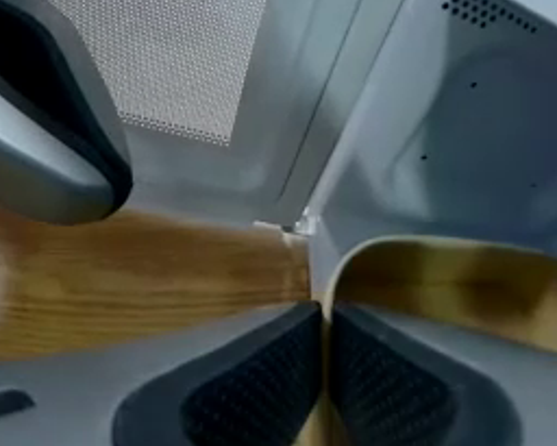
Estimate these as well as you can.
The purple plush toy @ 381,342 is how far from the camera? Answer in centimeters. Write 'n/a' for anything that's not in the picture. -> n/a
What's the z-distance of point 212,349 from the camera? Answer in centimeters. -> around 8.7 centimeters
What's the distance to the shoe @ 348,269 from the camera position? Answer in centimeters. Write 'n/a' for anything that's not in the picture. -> n/a
